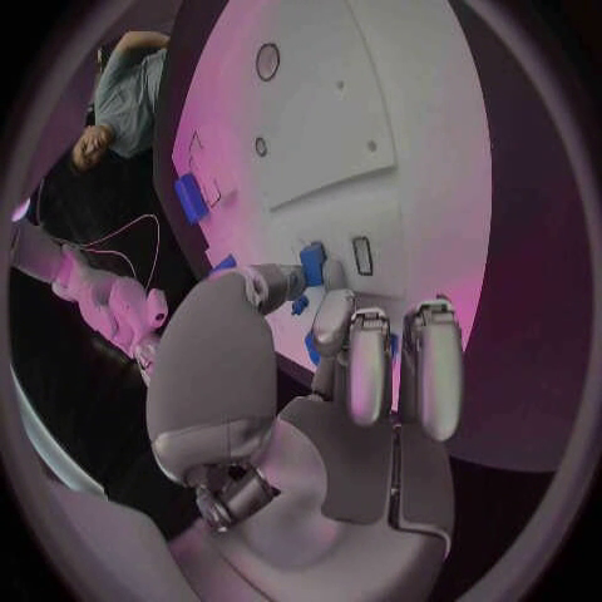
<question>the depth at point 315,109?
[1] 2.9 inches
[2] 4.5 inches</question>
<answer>1</answer>
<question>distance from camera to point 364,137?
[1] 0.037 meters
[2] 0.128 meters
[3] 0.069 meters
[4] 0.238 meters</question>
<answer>3</answer>
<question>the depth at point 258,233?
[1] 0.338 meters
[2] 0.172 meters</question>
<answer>2</answer>
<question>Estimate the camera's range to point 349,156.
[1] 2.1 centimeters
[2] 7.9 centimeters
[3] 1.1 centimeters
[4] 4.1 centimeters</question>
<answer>2</answer>
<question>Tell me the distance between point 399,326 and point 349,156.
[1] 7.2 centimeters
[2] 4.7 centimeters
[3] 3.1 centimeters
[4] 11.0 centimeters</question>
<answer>4</answer>
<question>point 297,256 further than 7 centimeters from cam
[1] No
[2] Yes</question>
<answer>2</answer>
